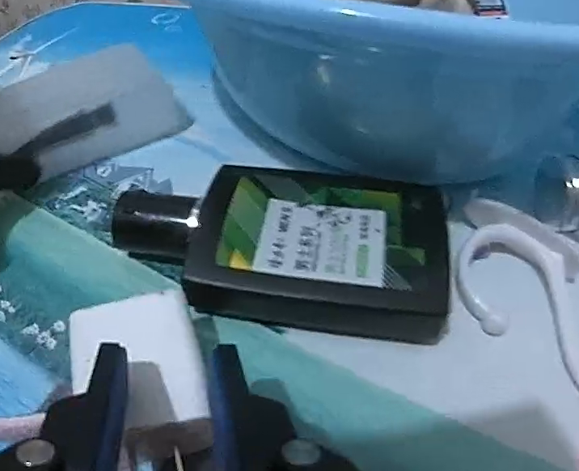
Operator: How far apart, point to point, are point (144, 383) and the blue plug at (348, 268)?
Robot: The camera can't see the blue plug from here.
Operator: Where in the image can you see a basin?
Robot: (401, 71)
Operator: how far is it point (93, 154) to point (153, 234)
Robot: Around 7.8 cm, point to point.
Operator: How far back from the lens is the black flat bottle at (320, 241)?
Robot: Close to 16.3 cm.
